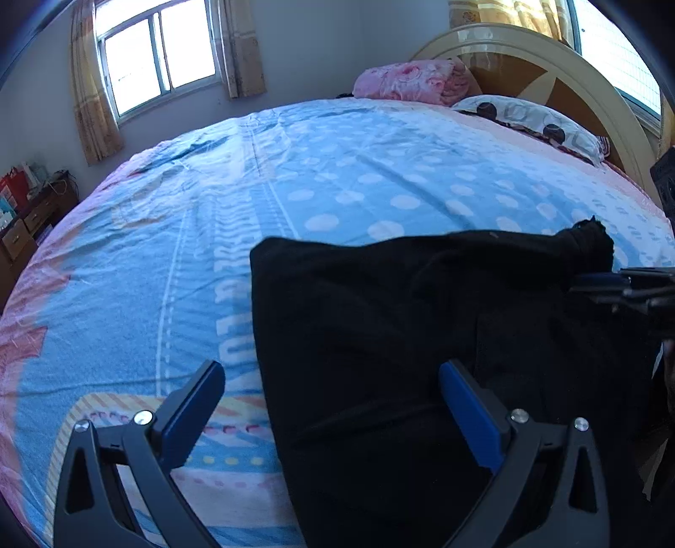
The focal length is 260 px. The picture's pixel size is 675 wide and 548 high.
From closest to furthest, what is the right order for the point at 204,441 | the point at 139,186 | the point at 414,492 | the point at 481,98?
1. the point at 414,492
2. the point at 204,441
3. the point at 139,186
4. the point at 481,98

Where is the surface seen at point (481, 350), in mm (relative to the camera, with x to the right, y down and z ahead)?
(78, 32, 113)

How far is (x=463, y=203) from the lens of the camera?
235mm

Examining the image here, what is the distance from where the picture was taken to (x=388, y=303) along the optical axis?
0.404ft

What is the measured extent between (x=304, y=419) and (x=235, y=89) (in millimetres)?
2080

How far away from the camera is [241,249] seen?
0.700 ft

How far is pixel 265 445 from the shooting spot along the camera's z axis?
10.7 cm

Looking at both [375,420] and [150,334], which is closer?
[375,420]

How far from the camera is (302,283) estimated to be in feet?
0.42

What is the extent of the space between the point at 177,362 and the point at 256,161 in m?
0.36

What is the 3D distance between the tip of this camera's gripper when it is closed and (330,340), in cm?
2.4

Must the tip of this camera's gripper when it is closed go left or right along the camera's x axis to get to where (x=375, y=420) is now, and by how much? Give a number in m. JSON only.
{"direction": "right", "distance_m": 0.019}

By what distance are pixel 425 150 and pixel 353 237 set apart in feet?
0.92

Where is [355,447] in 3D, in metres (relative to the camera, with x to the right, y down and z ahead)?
(0.011, 0.066, 0.092)

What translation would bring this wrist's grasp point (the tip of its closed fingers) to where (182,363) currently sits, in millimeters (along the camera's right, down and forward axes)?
(-93, 12, 9)

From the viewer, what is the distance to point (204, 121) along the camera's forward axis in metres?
1.53

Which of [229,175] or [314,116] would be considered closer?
[229,175]

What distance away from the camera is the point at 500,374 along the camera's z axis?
0.344 feet

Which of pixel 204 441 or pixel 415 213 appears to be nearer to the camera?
pixel 204 441

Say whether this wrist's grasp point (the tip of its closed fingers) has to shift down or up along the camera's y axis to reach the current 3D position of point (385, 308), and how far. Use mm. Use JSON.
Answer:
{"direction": "up", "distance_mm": 25}

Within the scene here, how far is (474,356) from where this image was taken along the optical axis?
0.11 m

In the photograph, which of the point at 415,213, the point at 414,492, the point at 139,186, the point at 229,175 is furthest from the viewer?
the point at 139,186

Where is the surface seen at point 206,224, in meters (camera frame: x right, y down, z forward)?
(-0.136, -0.072, 0.256)

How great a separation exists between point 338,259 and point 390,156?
289 millimetres

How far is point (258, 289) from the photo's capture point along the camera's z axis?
137mm

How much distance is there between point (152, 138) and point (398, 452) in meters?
2.31

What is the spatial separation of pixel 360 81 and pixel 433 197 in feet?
4.17
